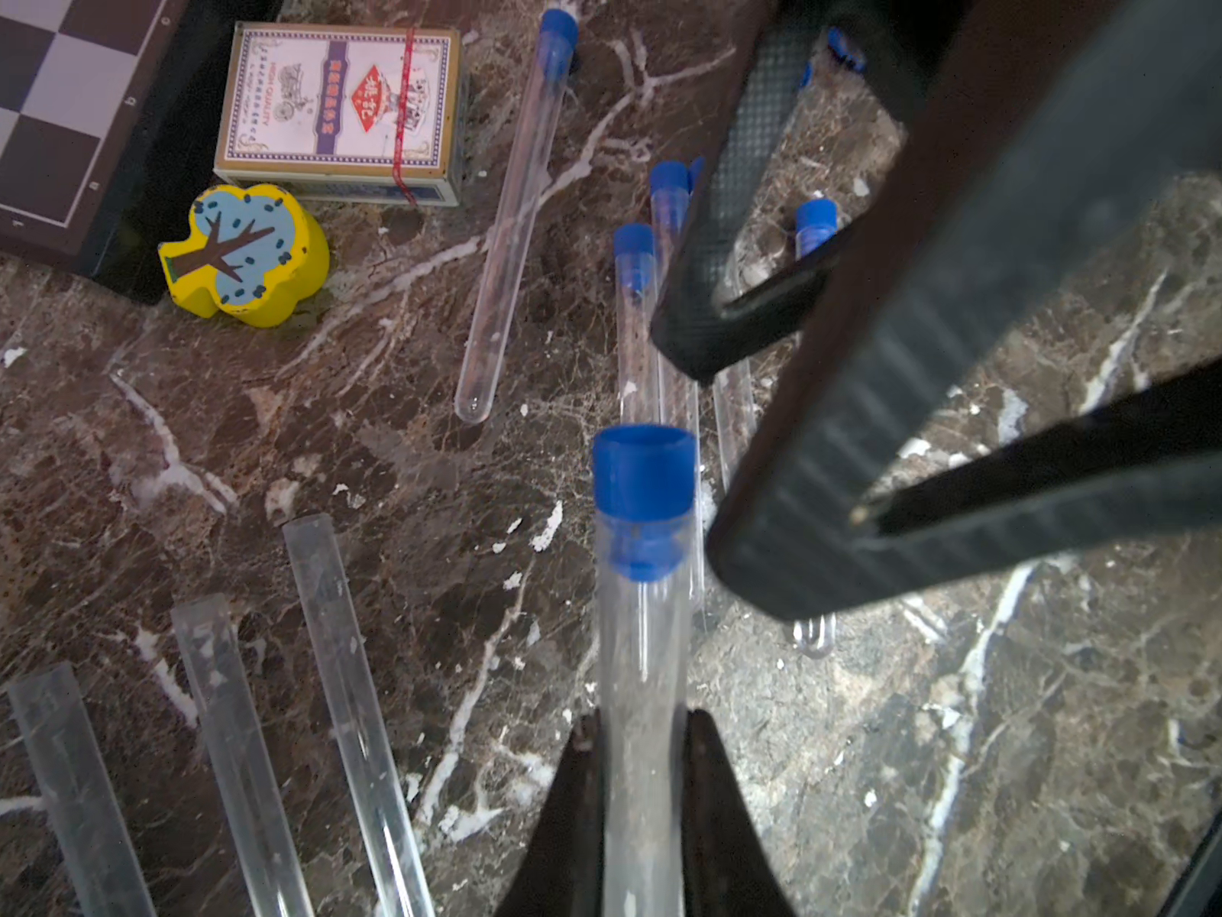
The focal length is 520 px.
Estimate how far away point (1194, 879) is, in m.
0.182
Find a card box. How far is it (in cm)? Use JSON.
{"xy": [339, 111], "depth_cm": 19.7}
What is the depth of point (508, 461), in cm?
19.9
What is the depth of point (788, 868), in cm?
18.1
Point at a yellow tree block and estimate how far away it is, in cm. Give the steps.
Position in the image: (244, 252)
Endpoints: (203, 317), (293, 196)
Size in the image = √((293 − 203)² + (317 − 196)²) = 151 px
Actual size ≈ 5.7 cm
Depth = focal length × actual size / size in the image = 520 × 5.7 / 151 = 19.6 cm
